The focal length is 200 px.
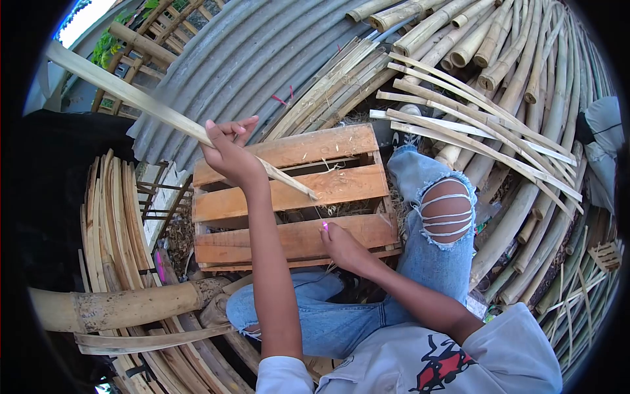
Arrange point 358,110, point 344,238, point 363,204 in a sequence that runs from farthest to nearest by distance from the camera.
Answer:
point 358,110
point 363,204
point 344,238

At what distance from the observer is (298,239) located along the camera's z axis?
48.8 centimetres

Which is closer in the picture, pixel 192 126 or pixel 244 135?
pixel 192 126

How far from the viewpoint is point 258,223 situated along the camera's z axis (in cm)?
28.0

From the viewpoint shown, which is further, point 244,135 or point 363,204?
point 363,204

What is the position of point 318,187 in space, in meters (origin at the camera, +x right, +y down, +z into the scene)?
(-0.010, -0.015, 0.517)

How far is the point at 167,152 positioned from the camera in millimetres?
706

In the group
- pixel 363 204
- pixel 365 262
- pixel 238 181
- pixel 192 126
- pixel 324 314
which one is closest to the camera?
pixel 192 126

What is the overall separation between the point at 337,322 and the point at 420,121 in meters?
0.588

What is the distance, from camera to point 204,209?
55.0 centimetres

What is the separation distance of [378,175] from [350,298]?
605 millimetres

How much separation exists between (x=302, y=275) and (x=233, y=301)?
0.848ft

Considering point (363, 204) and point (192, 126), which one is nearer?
point (192, 126)

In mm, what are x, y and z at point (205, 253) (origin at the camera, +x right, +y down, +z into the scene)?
(-347, 177, 506)

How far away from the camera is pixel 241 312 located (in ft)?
1.229

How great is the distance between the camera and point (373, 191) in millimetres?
500

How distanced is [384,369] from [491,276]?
830mm

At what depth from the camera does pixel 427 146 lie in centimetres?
74.2

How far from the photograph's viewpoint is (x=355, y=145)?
52.9 cm

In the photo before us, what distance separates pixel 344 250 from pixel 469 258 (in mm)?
247

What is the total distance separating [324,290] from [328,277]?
0.177 ft

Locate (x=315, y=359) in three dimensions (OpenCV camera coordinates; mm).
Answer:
(-22, 549, 501)

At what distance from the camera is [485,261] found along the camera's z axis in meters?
0.434
